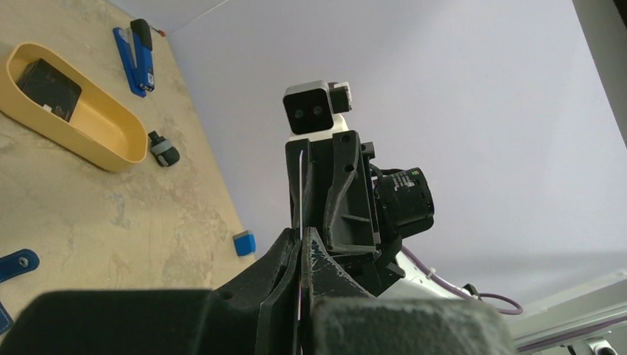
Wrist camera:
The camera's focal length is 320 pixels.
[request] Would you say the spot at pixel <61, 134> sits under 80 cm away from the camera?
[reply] yes
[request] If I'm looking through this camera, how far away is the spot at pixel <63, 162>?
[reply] about 40.3 cm
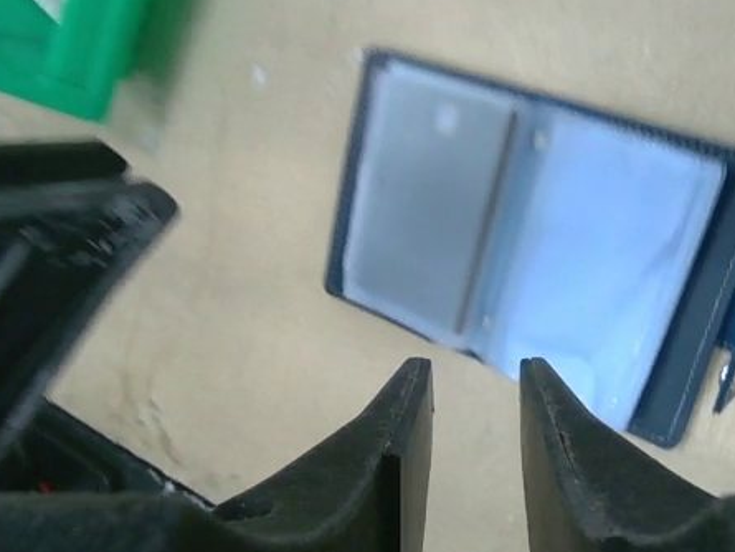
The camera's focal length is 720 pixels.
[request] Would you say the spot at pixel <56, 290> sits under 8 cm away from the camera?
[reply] no
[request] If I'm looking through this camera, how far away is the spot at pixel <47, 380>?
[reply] about 18.6 cm
